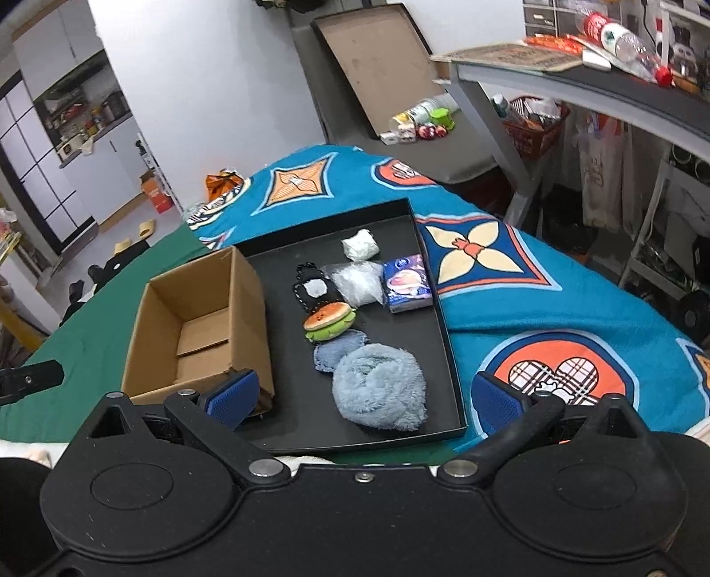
<question>Is there more horizontal room between the cardboard box located at (x=200, y=319) and the left edge of the photo than between it and the right edge?</question>
<answer>no</answer>
<question>Pushing it toward the image centre, which direction does the green cloth located at (x=89, y=345) go: right or left?</question>
<answer>right</answer>
